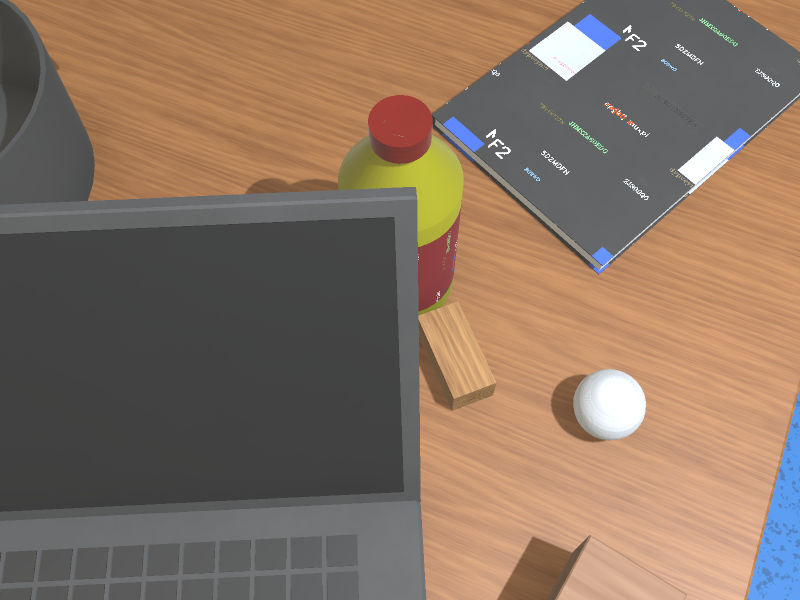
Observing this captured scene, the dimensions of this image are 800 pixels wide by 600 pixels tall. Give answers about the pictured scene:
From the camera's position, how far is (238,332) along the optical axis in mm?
380

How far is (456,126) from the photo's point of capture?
1.907 feet

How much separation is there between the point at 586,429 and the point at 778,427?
0.384 ft

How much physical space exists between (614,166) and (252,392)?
0.294m

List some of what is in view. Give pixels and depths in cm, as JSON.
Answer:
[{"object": "block", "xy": [456, 356], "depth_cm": 50.0}]

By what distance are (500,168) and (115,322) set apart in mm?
287

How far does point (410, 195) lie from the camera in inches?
13.21

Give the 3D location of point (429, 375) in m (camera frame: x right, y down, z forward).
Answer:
(0.018, 0.045, 0.518)

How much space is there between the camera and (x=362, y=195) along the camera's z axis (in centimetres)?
33.6

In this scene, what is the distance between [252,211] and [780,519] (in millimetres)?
1151

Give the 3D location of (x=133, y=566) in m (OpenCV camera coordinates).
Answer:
(-0.141, 0.141, 0.458)

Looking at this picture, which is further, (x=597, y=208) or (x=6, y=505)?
(x=597, y=208)

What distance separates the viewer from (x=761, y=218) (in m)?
0.563

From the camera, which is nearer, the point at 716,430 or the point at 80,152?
the point at 716,430

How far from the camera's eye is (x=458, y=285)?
0.544 meters

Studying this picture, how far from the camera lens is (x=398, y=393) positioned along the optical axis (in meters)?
0.412

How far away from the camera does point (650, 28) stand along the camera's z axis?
61.7cm

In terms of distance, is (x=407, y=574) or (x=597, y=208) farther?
(x=597, y=208)
